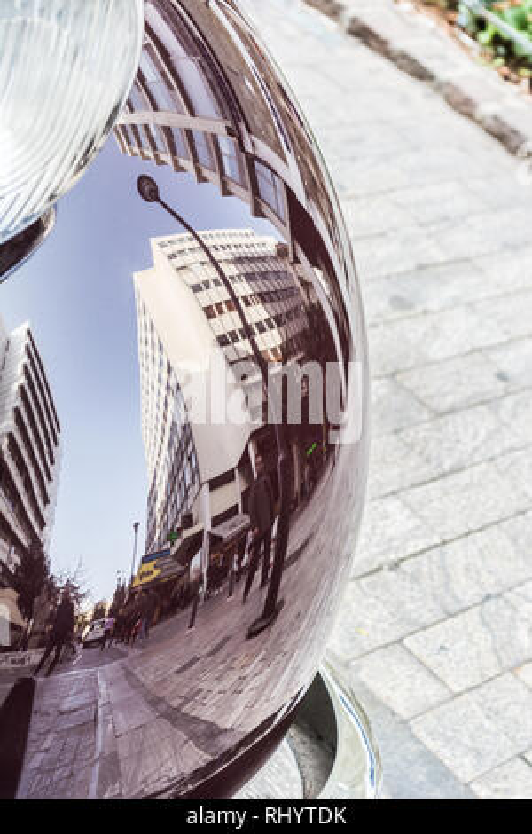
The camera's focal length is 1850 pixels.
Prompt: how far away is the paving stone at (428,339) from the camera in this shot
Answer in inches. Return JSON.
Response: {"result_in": 183.4}

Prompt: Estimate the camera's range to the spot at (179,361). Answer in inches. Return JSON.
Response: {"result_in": 72.7}

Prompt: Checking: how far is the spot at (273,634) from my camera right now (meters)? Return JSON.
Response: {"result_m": 1.987}

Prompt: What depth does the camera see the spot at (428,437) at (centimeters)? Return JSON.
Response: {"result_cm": 421.7}

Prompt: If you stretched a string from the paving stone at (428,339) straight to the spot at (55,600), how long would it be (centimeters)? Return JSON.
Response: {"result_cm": 294.6}

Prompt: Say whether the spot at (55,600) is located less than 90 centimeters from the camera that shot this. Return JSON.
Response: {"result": false}

